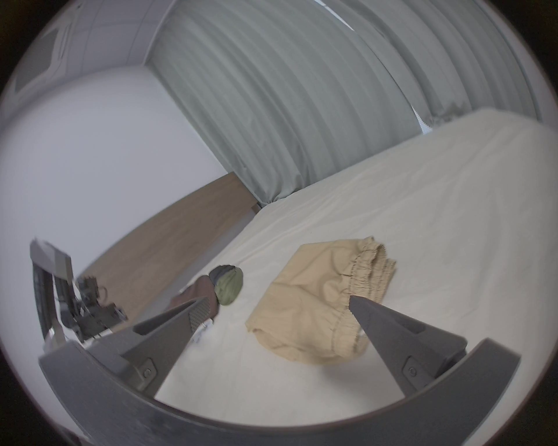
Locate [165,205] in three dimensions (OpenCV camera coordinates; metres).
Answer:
(-0.809, -0.132, 0.923)

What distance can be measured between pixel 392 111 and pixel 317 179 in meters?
0.708

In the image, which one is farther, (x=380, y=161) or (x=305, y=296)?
(x=380, y=161)

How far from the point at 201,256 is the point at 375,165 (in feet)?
3.870

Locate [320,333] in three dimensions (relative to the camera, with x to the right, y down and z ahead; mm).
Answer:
(53, 137, 159)

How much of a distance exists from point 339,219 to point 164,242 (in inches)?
38.88

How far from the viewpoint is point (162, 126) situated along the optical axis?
1.024 meters

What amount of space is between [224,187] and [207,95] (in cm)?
88.6

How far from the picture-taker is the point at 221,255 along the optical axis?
2.955 feet

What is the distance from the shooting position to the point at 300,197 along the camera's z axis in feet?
3.257

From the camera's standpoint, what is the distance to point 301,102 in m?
0.836

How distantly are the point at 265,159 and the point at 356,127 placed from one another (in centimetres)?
73.5

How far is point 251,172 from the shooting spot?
1335 mm

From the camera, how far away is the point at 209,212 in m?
1.098

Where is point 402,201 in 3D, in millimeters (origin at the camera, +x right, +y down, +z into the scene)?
(321, -56, 319)

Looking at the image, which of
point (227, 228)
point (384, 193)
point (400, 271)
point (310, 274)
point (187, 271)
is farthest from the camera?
point (227, 228)

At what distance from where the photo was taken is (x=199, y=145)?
1.270 meters

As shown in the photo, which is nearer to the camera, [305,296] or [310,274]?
[305,296]

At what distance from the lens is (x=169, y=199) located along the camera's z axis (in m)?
0.955

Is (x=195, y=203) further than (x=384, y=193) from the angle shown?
Yes

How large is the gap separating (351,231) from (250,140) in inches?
45.38

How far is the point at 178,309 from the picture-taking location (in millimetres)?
66

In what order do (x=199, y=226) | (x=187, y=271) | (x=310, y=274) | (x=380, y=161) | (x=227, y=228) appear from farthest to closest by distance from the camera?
(x=227, y=228), (x=199, y=226), (x=187, y=271), (x=380, y=161), (x=310, y=274)
